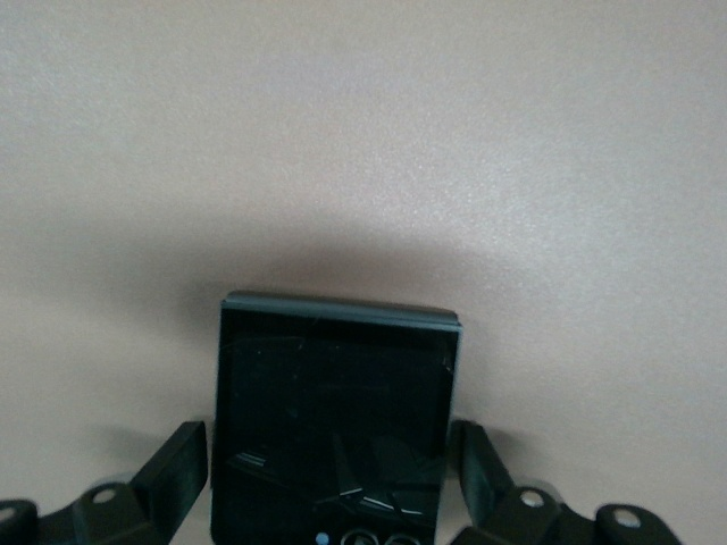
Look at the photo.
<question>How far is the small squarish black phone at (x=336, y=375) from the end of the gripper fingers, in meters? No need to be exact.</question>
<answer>About 0.04 metres</answer>
